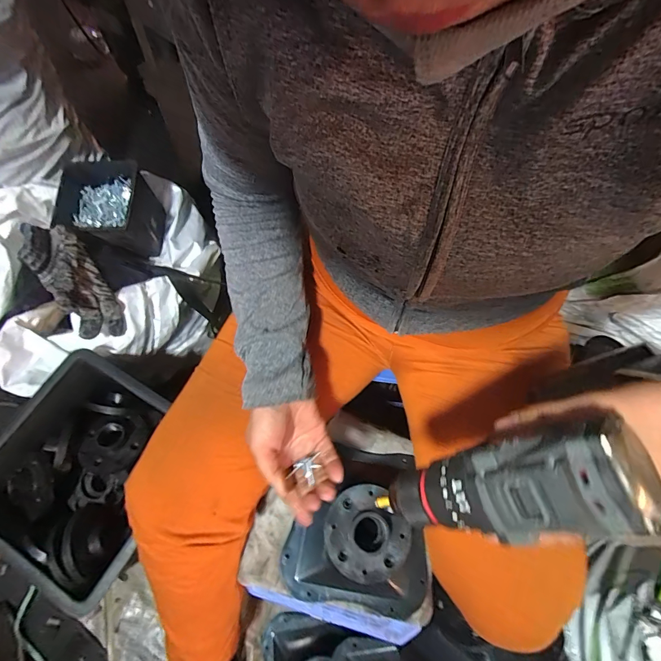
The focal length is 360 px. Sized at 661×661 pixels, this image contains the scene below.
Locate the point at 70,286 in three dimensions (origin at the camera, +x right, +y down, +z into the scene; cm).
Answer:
(-38.3, -6.5, 53.1)

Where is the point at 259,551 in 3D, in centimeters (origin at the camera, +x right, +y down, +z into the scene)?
(-9.0, 28.0, 45.6)

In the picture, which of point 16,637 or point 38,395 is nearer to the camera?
point 38,395

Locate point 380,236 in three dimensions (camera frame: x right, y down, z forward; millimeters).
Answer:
(33, -62, 237)

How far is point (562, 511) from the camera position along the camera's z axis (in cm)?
17.4

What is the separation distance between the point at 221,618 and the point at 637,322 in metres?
0.869

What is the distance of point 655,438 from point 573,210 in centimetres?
13.4

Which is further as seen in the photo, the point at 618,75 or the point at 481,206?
the point at 481,206

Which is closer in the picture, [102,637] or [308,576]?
[308,576]

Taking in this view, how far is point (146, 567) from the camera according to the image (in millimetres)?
409

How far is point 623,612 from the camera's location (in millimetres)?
433

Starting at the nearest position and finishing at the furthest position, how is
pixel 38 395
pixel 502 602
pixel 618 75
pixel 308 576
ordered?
1. pixel 618 75
2. pixel 502 602
3. pixel 308 576
4. pixel 38 395

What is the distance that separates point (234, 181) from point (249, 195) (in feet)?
0.068

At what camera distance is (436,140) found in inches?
8.25

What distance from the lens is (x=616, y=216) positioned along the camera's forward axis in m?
0.196

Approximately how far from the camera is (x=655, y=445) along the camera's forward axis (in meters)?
0.196

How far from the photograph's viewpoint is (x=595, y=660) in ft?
1.489

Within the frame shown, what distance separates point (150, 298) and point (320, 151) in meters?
0.532

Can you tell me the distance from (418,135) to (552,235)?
0.317ft

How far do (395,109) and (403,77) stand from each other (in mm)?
15

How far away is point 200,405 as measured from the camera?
42.0 cm

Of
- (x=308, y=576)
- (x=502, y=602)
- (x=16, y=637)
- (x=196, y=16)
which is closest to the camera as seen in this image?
(x=196, y=16)

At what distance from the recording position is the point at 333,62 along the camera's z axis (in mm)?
177
